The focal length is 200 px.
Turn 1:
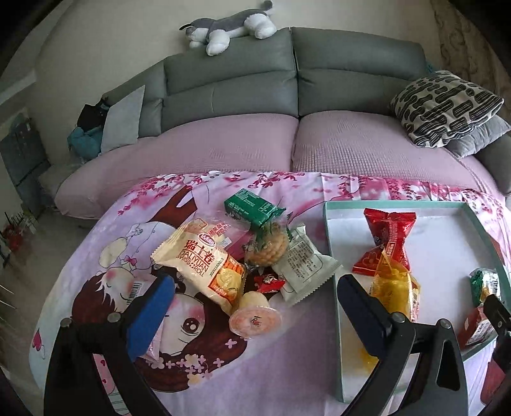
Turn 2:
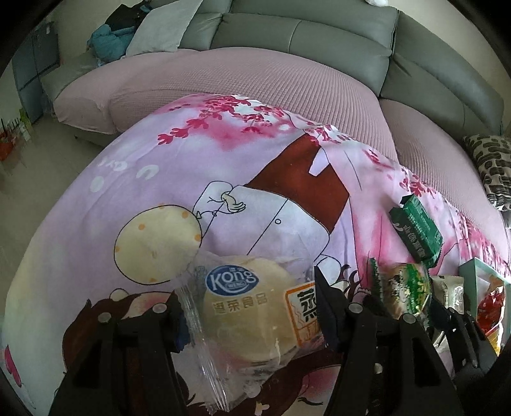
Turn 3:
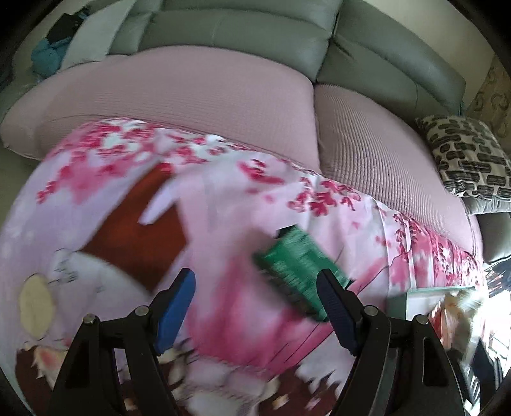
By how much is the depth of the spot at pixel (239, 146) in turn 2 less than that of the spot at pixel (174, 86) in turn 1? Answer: 73.1 cm.
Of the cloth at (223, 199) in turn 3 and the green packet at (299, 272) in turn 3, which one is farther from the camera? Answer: The cloth.
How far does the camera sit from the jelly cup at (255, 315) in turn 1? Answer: ~15.8 cm.
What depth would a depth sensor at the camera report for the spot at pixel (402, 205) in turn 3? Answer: ~25.6 cm.
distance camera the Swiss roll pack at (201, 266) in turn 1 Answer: ~17.0 cm.
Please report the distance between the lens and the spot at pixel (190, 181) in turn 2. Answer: ~15.2 cm.
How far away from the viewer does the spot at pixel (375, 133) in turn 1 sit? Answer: ~45.5 cm.
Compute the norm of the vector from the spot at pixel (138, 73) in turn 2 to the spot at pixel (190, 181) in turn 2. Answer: ~58.6 cm.
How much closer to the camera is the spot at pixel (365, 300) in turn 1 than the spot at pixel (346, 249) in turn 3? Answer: 10.0 cm.
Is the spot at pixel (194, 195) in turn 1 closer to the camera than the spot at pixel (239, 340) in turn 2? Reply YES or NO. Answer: NO.
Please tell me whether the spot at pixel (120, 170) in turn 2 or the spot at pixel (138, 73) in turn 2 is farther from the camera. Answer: The spot at pixel (138, 73) in turn 2.
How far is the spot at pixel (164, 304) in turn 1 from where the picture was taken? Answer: ~9.1 cm.
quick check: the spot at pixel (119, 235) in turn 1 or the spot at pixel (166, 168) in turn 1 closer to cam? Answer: The spot at pixel (119, 235) in turn 1.
